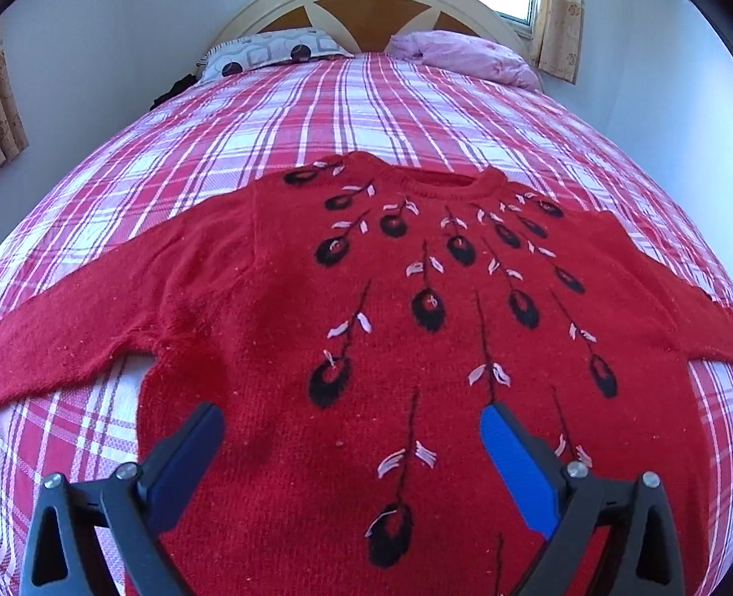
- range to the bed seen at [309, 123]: 0.363 meters
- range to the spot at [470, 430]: 0.125 meters
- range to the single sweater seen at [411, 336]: 0.158 meters
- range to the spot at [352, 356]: 0.149 meters
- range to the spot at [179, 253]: 0.194 meters
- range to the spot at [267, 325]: 0.156 meters
